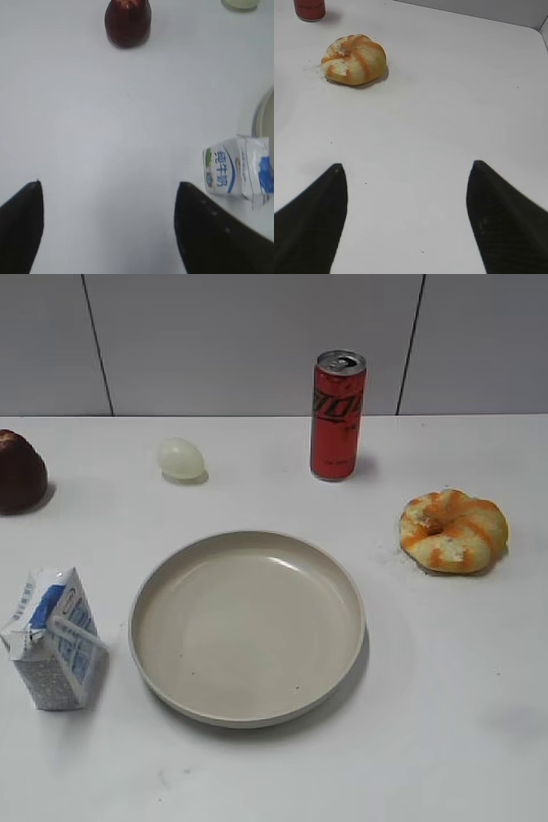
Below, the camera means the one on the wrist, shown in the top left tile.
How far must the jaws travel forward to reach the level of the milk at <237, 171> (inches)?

About 5.3 in.

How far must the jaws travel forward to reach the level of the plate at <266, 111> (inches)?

About 10.1 in.

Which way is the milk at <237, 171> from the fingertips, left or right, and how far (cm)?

Right: 12.3 cm.

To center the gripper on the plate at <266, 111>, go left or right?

Right.

